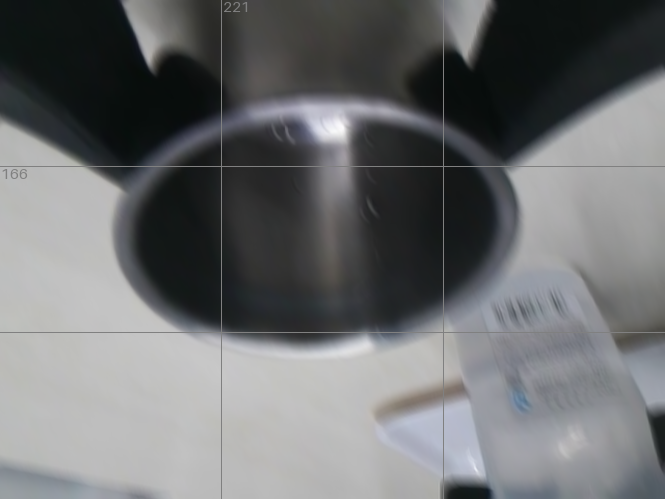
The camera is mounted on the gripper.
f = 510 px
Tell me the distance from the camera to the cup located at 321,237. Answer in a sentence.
The depth of the cup located at 321,237 is 14.3 cm.
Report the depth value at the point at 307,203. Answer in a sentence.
The point at 307,203 sits 14.8 cm from the camera.
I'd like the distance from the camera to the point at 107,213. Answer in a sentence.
The distance from the camera to the point at 107,213 is 19.7 cm.
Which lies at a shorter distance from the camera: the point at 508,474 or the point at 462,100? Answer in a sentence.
Comparing how far the point at 508,474 and the point at 462,100 are from the camera, the nearer is the point at 462,100.
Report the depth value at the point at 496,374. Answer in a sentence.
From the viewpoint of this photo, the point at 496,374 is 21.5 cm away.
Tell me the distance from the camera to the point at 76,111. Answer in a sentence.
The distance from the camera to the point at 76,111 is 8.5 cm.
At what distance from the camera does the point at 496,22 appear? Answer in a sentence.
Seen from the camera, the point at 496,22 lies at a depth of 10.3 cm.
